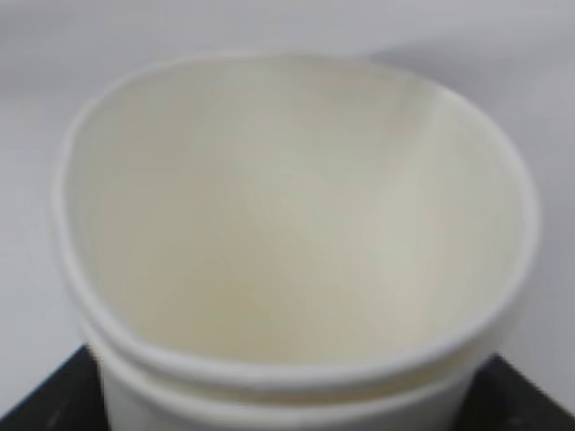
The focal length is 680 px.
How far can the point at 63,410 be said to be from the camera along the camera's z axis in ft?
0.288

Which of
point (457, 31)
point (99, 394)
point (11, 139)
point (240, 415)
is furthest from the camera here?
point (457, 31)

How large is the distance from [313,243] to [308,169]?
1.6cm

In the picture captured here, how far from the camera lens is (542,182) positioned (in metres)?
0.323

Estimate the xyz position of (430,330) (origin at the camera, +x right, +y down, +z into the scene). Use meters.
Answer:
(0.025, 0.020, 0.119)

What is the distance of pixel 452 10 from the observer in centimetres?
45.9

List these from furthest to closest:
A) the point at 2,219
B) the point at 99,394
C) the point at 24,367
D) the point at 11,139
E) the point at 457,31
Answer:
1. the point at 457,31
2. the point at 11,139
3. the point at 2,219
4. the point at 24,367
5. the point at 99,394

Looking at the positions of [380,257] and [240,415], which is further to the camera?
[380,257]

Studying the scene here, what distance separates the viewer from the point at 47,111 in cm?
37.2

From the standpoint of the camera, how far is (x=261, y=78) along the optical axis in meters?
0.115

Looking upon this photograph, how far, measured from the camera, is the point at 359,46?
0.424m

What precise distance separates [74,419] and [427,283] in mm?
64

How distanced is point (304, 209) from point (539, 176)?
229mm

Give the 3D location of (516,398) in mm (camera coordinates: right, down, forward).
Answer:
(31, 25, 92)

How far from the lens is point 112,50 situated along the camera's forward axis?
423 mm

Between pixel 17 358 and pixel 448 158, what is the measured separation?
0.194 meters

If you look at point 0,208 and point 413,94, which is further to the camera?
point 0,208

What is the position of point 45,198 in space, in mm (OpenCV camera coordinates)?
(-113, -8, 317)

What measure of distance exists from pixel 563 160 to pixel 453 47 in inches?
4.70

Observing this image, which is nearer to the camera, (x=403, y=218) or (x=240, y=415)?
(x=240, y=415)

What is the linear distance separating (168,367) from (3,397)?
0.192 metres

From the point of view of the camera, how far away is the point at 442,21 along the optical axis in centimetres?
44.7

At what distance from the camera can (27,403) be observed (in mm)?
90
